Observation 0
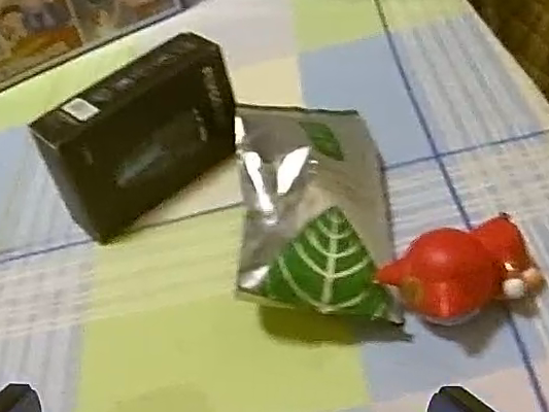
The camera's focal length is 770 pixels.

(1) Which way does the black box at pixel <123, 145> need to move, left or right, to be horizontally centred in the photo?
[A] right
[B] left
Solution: [A]
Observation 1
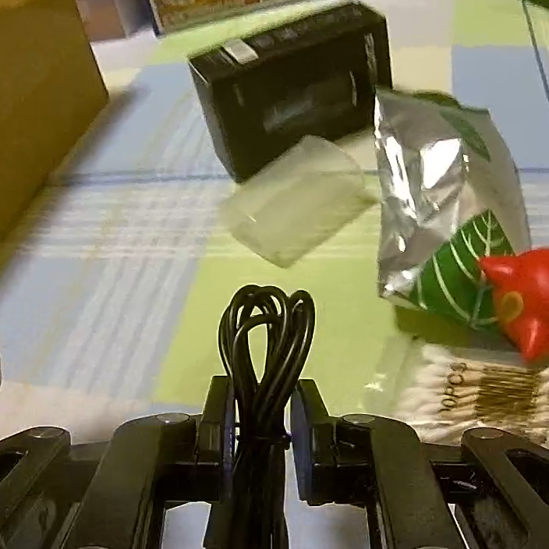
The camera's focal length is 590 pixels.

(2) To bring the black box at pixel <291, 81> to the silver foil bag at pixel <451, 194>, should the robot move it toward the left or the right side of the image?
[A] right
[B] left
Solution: [A]
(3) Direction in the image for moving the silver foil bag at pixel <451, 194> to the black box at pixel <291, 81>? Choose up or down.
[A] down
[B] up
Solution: [B]
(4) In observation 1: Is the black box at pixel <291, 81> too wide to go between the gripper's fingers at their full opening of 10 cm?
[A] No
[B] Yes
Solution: [A]
